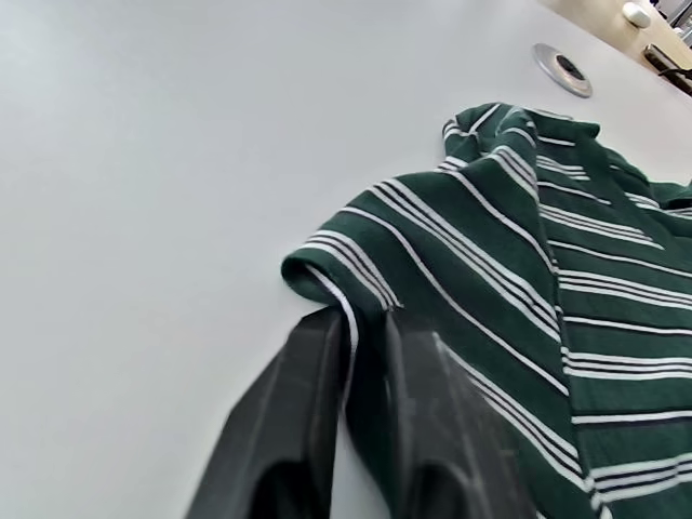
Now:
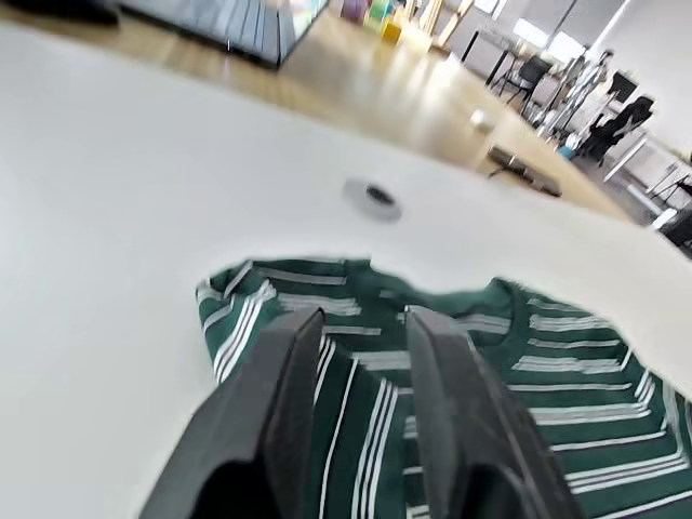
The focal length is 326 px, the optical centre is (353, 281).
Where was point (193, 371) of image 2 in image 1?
hidden
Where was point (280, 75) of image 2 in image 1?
out of view
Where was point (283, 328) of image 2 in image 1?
on the gripper
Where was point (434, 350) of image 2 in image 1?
on the gripper
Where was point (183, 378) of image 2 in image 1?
hidden
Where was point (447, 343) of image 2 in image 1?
on the gripper
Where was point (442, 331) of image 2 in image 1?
on the gripper
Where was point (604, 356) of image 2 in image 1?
out of view
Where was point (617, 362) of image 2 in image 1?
out of view
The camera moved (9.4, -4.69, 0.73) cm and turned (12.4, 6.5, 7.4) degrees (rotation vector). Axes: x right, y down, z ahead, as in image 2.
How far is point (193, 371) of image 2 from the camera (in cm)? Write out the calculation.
Same point in image 1: hidden, so can't triangulate
Depth ≈ 14.2 cm
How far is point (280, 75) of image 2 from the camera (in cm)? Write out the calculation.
Same point in image 1: out of view, so can't triangulate
Depth ≈ 38.7 cm
